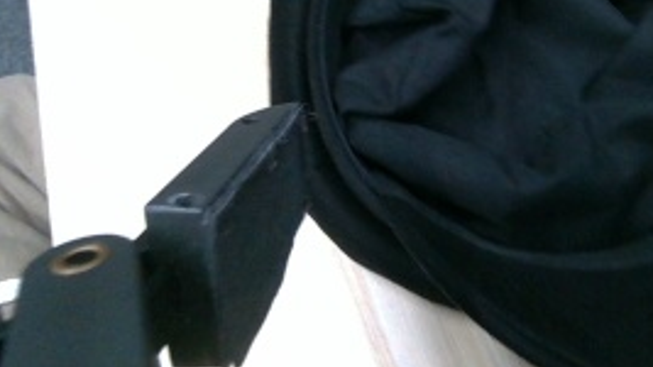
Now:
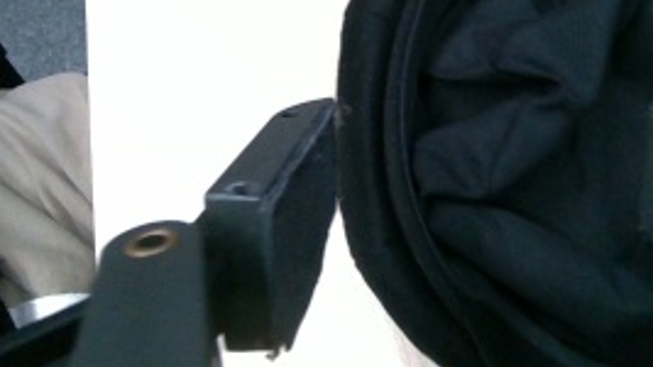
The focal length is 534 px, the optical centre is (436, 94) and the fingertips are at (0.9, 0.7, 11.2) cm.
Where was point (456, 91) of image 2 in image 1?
[372, 34]
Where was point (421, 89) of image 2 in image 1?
[343, 37]
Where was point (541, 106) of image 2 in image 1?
[439, 32]
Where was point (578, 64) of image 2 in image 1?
out of view
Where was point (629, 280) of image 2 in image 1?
[523, 169]
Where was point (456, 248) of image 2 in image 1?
[370, 155]
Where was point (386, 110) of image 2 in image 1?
[308, 50]
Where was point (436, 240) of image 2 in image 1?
[355, 152]
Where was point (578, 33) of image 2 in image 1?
out of view
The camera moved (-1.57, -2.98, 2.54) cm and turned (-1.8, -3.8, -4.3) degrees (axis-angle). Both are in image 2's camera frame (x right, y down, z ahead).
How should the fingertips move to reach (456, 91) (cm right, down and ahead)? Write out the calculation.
Match in image 1: (372, 34)
Lens distortion: small
Without the rotation = (372, 34) rotated by (1.8, 3.8, 4.3) degrees = (413, 14)
Disparity in y = 14 - 91 = -77 px
Pixels from centre = 14 - 94 = -80 px
Depth = (focal length * move down - pixels from centre * move ahead) / disparity = (534 * (-2.98) - (-80) * 2.54) / (-77) = (-1591.32 - (-203.2)) / (-77) = -1388.12 / (-77) = 18.0 cm
Right of the camera = (x - centre x) * depth / focal length = (456 - 436) * 18.0 / 534 = 0.7 cm
Down from the camera = (y - centre y) * depth / focal length = (91 - 94) * 18.0 / 534 = -0.1 cm
From the fingertips = (right, down, depth) - fingertips = (0.7, -0.1, 18.0) - (0.9, 0.7, 11.2) = (-0.2, -0.8, 6.8) cm
Is that point where the fingertips would close? no
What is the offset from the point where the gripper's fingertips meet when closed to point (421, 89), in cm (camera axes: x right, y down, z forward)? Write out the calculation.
Match in image 1: (343, 37)
Lens distortion: small
Without the rotation = (343, 37) rotated by (1.8, 3.8, 4.3) degrees = (384, 15)
Disparity in y = 15 - 89 = -74 px
Pixels from centre = 15 - 94 = -79 px
Depth = (focal length * move down - pixels from centre * move ahead) / disparity = (534 * (-2.98) - (-79) * 2.54) / (-74) = (-1591.32 - (-200.66)) / (-74) = -1390.66 / (-74) = 18.8 cm
Right of the camera = (x - centre x) * depth / focal length = (421 - 436) * 18.8 / 534 = -0.5 cm
Down from the camera = (y - centre y) * depth / focal length = (89 - 94) * 18.8 / 534 = -0.2 cm
From the fingertips = (right, down, depth) - fingertips = (-0.5, -0.2, 18.8) - (0.9, 0.7, 11.2) = (-1.4, -0.9, 7.6) cm
Is that point where the fingertips would close? no
